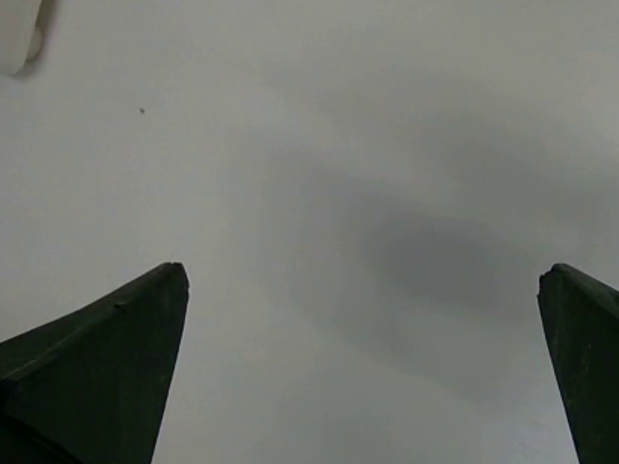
distance camera point (x=133, y=228)
Answer: 40.8 cm from the camera.
distance camera point (x=198, y=204)
Answer: 38.2 cm from the camera.
distance camera point (x=167, y=5)
Answer: 38.7 cm from the camera.
